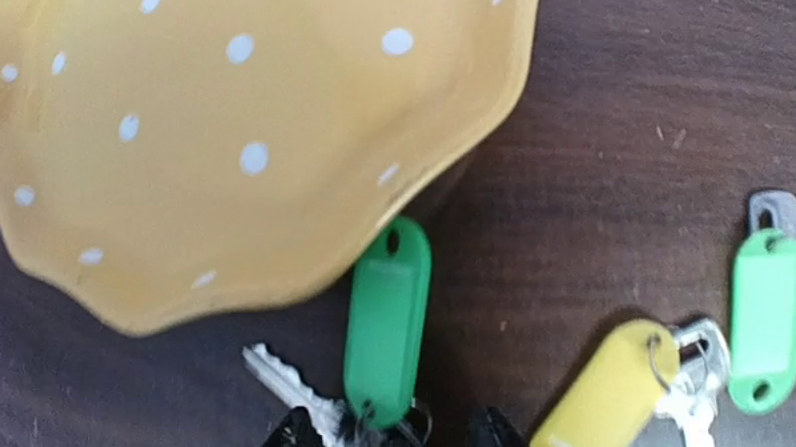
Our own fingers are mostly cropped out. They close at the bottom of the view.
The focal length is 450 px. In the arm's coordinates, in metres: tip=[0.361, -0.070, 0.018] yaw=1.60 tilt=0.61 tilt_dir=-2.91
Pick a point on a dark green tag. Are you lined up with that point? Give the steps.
Dark green tag: pixel (388, 325)
Where the gripper would land if lowered vertically: (396, 423)
Gap right in the image ≈ -0.001 m
Gap up in the image ≈ 0.024 m
Image right, in the arm's axes = (cos(yaw), sin(yaw)) = (cos(1.60), sin(1.60)) = (-0.029, 1.000)
Image up, in the arm's axes = (-sin(yaw), cos(yaw)) = (-1.000, -0.029)
Move = gap right × image right + gap up × image up = -0.001 × (-0.029, 1.000) + 0.024 × (-1.000, -0.029) = (-0.024, -0.002) m
Target = tip + move = (0.361, -0.070) + (-0.024, -0.002) = (0.337, -0.072) m
Length of the move = √((-0.024)² + (-0.002)²) = 0.024 m
Lined up (within 0.02 m)? 0.024 ≥ 0.02, so no
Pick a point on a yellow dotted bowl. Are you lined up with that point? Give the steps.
Yellow dotted bowl: pixel (246, 65)
Where the gripper would land if lowered vertically: (396, 423)
Gap right in the image ≈ -0.036 m
Gap up in the image ≈ 0.086 m
Image right, in the arm's axes = (cos(yaw), sin(yaw)) = (cos(1.60), sin(1.60)) = (-0.029, 1.000)
Image up, in the arm's axes = (-sin(yaw), cos(yaw)) = (-1.000, -0.029)
Move = gap right × image right + gap up × image up = -0.036 × (-0.029, 1.000) + 0.086 × (-1.000, -0.029) = (-0.085, -0.038) m
Target = tip + move = (0.361, -0.070) + (-0.085, -0.038) = (0.276, -0.108) m
Length of the move = √((-0.085)² + (-0.038)²) = 0.093 m
Lined up (within 0.02 m)? 0.093 ≥ 0.02, so no
